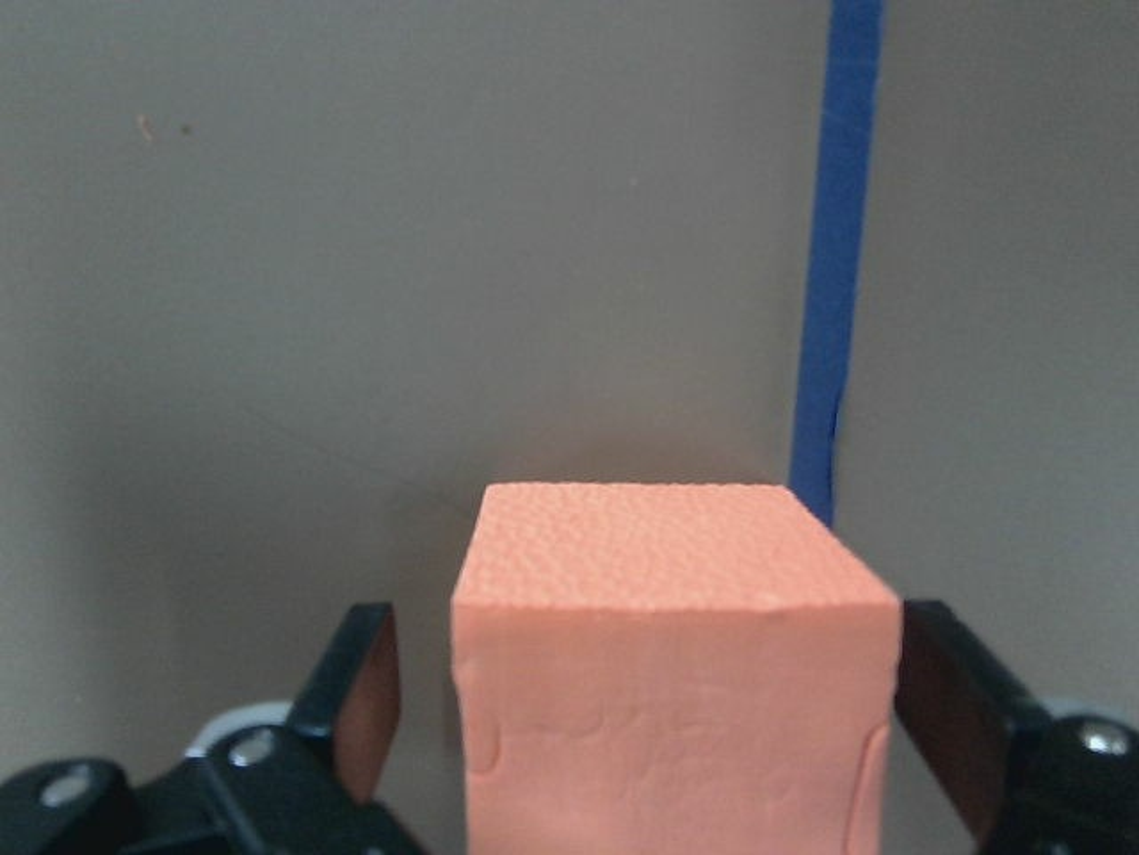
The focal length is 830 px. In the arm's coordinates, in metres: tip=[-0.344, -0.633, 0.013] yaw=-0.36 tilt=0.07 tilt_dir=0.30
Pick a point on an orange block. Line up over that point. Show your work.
Orange block: pixel (678, 651)
Where the gripper would land: (643, 627)
Offset right in the picture ≈ 0.000 m
Offset up in the picture ≈ 0.016 m (as if seen from straight overhead; perspective puts the point's pixel below the landing spot)
Picture right, in the arm's axes = (cos(yaw), sin(yaw)) = (cos(-0.36), sin(-0.36)) = (0.936, -0.352)
Picture up, in the arm's axes = (-sin(yaw), cos(yaw)) = (0.352, 0.936)
Move = offset right * picture right + offset up * picture up = 0.000 * (0.936, -0.352) + 0.016 * (0.352, 0.936) = (0.006, 0.015) m
Goal = tip + move = (-0.344, -0.633) + (0.006, 0.015) = (-0.338, -0.618) m
Length of the move = sqrt(0.006^2 + 0.015^2) = 0.016 m
Already lined up (within 0.02 m)? 0.016 < 0.02, so yes
